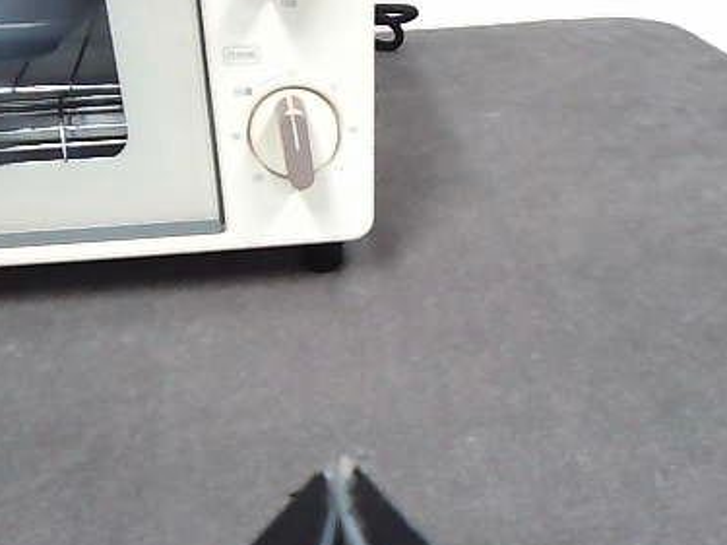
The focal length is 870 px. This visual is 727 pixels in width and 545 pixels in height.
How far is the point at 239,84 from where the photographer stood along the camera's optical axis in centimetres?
34.1

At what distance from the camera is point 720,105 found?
1.985 feet

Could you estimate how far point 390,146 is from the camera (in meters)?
0.55

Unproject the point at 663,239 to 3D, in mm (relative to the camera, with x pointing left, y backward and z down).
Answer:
(-150, -443, -16)

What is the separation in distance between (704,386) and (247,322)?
188 mm

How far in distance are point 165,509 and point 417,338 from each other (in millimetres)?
133

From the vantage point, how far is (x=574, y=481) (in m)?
0.30

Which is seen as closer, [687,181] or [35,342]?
[35,342]

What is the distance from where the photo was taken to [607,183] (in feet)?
1.64

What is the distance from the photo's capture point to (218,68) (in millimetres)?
336

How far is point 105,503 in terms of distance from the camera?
0.28m

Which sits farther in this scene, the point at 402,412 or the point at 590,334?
the point at 590,334

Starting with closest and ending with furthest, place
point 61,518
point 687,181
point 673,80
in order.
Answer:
point 61,518
point 687,181
point 673,80

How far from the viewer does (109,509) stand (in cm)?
28.2

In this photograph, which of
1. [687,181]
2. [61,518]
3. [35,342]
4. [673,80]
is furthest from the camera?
[673,80]

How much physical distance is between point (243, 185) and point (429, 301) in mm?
98

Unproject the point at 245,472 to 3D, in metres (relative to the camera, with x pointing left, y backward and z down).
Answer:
(0.041, -0.297, 0.069)

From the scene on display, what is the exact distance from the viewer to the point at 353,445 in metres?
0.31

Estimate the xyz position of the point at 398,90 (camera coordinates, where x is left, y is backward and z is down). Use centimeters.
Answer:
(-2.5, -63.5, -13.0)

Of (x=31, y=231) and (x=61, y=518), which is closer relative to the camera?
(x=61, y=518)

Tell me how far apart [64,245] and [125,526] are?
138 mm

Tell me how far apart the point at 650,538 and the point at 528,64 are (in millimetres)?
471

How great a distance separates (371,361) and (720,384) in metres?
0.14
